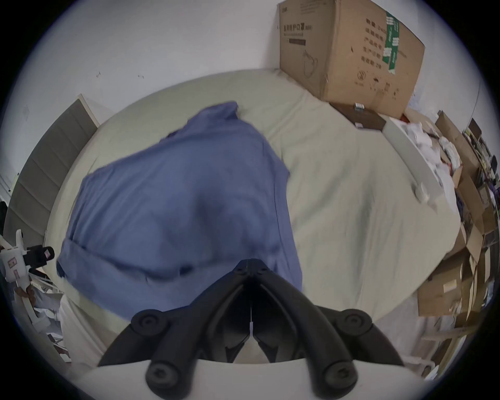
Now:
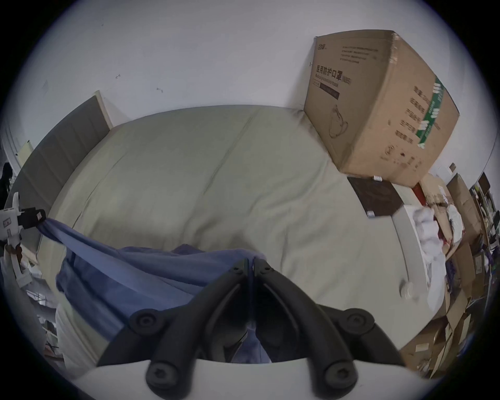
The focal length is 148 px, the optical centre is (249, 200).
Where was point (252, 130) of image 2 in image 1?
[234, 84]
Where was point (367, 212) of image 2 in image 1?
[355, 123]
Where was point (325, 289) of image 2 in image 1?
[334, 176]
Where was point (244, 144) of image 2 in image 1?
[229, 93]
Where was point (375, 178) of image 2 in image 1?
[357, 105]
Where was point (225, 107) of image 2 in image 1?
[205, 77]
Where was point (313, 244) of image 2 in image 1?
[308, 142]
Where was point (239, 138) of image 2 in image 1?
[223, 90]
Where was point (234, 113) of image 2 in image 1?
[215, 78]
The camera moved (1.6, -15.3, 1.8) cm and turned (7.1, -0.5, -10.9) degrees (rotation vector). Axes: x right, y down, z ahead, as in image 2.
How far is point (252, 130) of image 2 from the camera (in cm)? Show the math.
Same point in image 1: (234, 84)
Lens distortion: too large to triangulate
Depth ≈ 53.5 cm
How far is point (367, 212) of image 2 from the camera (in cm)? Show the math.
Same point in image 1: (355, 123)
Lens distortion: too large to triangulate
Depth ≈ 32.8 cm
